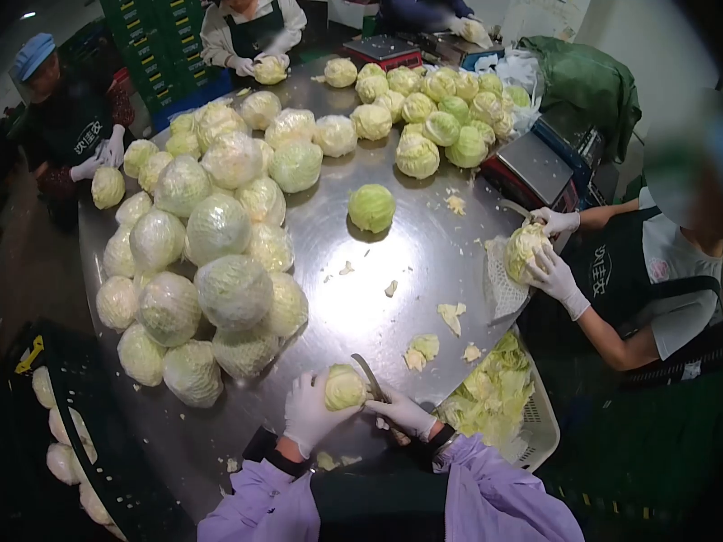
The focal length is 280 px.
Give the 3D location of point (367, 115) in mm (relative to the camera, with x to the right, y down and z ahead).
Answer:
(22, -441, 699)

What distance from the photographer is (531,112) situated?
0.92 meters

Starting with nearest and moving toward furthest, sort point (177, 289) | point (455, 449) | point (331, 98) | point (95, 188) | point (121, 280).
point (455, 449) → point (177, 289) → point (121, 280) → point (95, 188) → point (331, 98)

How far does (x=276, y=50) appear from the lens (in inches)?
32.38

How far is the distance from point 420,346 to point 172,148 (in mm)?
872

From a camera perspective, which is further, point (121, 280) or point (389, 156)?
point (389, 156)

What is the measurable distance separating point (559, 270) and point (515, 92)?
34.98 inches

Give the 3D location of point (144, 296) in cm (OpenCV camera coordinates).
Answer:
(-37.3, 4.6, 37.0)

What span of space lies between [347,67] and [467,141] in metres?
0.55

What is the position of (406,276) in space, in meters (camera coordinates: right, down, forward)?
(0.104, 0.012, 0.642)

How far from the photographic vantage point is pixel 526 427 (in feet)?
2.77

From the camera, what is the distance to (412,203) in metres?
0.71

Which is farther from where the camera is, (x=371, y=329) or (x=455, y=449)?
(x=371, y=329)

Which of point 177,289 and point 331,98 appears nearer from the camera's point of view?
point 177,289

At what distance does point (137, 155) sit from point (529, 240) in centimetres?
112.1

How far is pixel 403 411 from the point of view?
0.44 m

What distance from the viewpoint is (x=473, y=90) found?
2.331 ft

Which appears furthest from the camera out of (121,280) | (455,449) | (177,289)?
(121,280)

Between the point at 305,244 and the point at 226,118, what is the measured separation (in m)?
0.38

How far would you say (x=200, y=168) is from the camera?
0.48 m

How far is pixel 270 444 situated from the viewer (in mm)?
370

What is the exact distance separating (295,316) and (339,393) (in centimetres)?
16.7

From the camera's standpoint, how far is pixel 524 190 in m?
0.69
